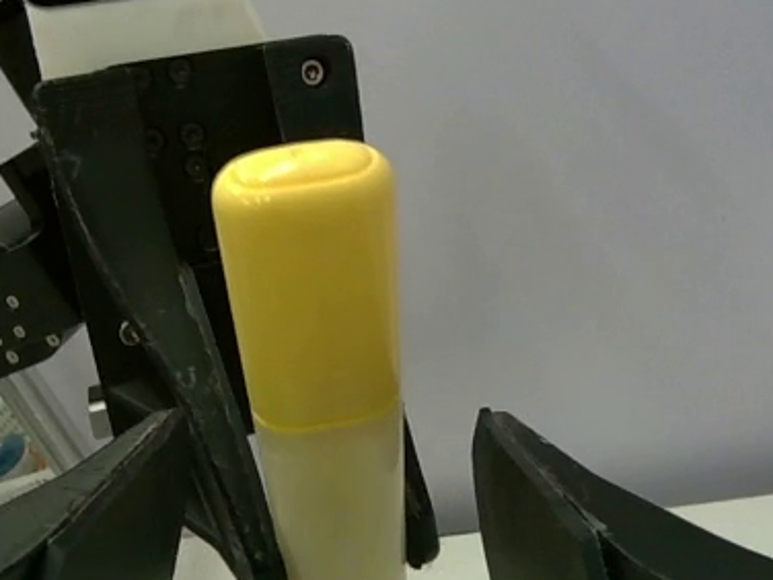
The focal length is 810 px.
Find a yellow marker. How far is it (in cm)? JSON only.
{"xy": [305, 210], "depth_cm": 10.8}
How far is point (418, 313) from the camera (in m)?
0.64
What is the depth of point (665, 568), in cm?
7.2
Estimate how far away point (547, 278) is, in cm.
59.2
